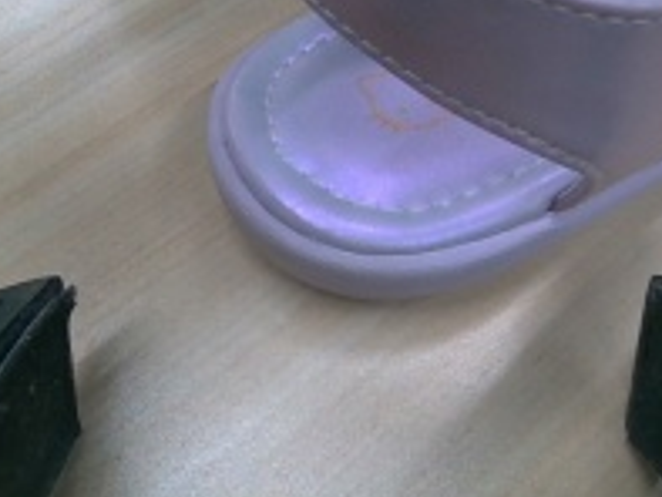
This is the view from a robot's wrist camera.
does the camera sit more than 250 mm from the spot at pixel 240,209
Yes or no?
No
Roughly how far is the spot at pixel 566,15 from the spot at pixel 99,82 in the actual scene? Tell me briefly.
Estimated: 92 mm.
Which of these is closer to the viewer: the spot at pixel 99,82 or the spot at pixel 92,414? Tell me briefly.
It looks like the spot at pixel 92,414 is nearer.
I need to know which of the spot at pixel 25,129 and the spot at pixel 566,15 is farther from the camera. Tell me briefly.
Farther: the spot at pixel 25,129
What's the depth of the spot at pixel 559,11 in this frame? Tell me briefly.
The camera is 71 mm from the spot at pixel 559,11.
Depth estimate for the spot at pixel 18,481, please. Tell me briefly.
About 72 mm from the camera.
